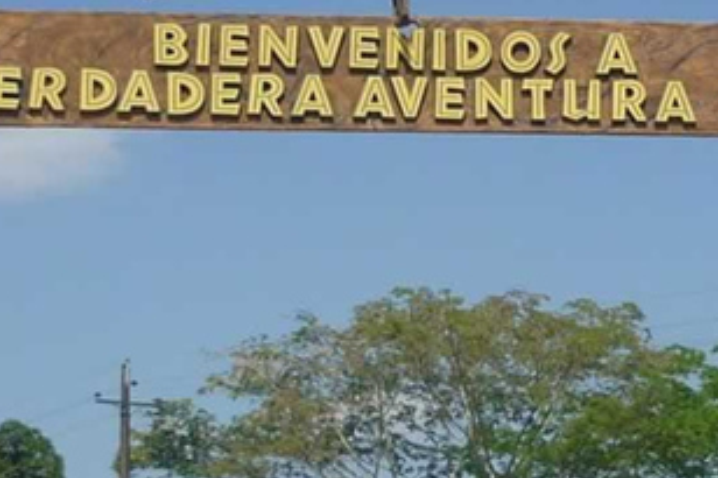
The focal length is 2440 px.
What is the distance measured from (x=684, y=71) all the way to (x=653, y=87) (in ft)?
1.04

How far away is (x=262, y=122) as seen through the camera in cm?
2047

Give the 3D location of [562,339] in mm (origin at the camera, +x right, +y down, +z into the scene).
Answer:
(4171, 2052, 49966)

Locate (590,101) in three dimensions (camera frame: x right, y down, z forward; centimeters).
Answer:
(197, -117, 2077)

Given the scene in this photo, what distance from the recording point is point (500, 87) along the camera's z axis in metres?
20.7

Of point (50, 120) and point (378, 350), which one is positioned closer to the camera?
point (50, 120)

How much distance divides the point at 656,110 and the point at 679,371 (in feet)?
99.2

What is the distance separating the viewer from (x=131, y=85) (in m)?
20.4

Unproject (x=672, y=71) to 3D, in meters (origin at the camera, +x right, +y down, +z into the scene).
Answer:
(2.67, -1.43, 20.91)

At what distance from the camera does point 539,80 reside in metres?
20.7

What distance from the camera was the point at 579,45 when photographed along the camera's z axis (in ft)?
68.4

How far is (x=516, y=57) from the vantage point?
2071 cm

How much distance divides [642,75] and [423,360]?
2885 centimetres

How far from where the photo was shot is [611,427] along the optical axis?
48874 mm

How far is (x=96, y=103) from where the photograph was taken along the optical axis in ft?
66.8

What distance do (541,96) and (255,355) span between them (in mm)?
30877

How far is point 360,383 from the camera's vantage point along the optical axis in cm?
4971

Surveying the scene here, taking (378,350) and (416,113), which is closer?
(416,113)

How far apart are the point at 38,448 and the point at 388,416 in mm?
9910

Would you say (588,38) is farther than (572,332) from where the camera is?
No

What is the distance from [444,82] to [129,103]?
266cm
